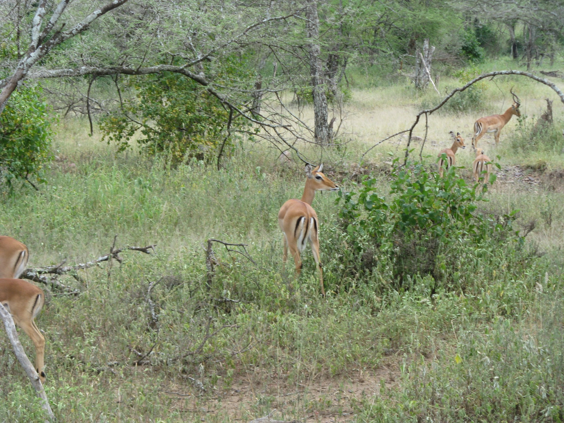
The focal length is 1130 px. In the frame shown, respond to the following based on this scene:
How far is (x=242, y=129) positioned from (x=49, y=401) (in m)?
13.4

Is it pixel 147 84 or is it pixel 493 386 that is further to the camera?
pixel 147 84

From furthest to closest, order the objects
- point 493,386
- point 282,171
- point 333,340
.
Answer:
1. point 282,171
2. point 333,340
3. point 493,386

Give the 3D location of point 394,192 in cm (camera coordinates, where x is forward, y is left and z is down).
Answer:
(1141, -113, -19)

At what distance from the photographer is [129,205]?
1455 cm

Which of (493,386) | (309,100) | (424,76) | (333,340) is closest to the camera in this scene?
(493,386)

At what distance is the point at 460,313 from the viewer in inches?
356

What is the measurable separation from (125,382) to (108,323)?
1.44 metres

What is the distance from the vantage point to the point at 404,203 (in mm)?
11086

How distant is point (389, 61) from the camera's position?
37.7m

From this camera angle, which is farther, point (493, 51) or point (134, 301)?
point (493, 51)

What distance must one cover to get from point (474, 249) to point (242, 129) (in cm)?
926

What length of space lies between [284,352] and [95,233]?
5.38 metres

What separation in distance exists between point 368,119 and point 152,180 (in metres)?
15.7

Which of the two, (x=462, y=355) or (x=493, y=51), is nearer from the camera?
(x=462, y=355)

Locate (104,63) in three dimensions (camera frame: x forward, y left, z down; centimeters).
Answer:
(1420, 223, -186)

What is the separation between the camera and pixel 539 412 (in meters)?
6.47

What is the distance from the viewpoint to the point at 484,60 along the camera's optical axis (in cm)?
6244

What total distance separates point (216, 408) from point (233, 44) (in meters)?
8.57

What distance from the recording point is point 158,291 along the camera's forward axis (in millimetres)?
9539

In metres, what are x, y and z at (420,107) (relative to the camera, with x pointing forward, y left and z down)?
(34.44, -4.23, -3.18)

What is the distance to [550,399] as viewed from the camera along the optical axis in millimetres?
6383

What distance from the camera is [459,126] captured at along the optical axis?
29484 millimetres
